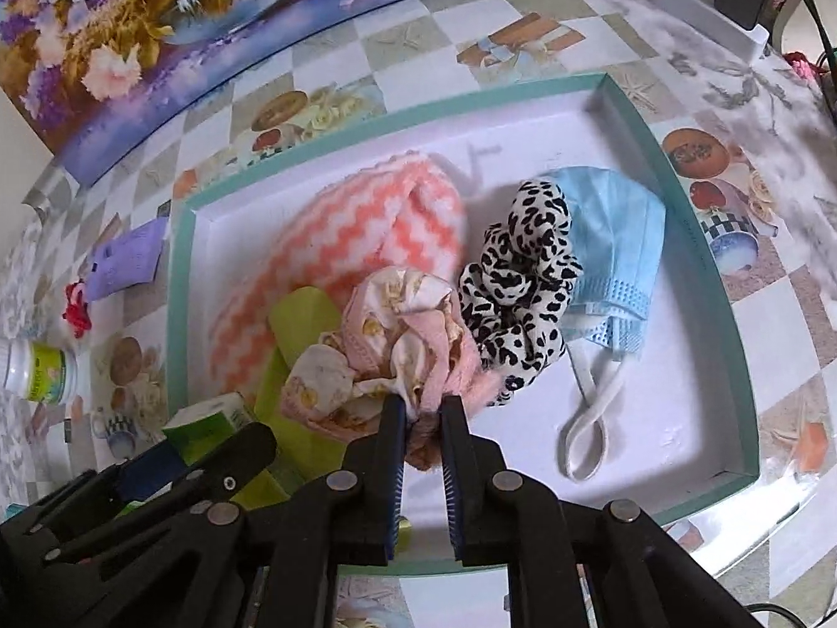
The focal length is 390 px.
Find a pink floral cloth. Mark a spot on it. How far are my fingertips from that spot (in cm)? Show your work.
Where the fingertips would meet: pixel (418, 410), depth ≈ 12.9 cm
Pink floral cloth: pixel (402, 340), depth ≈ 12.5 cm
Forward = object depth − fingertip depth = 12.5 − 12.9 = -0.4 cm
Right of the fingertips ≈ -0.5 cm
Down from the fingertips ≈ -2.5 cm
Total distance = √(forward² + right² + down²) = √((-0.4)² + (-0.5)² + (-2.5)²) = 2.6 cm
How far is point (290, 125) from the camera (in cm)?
26.6
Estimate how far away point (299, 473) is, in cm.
16.4
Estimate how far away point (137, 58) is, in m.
0.26
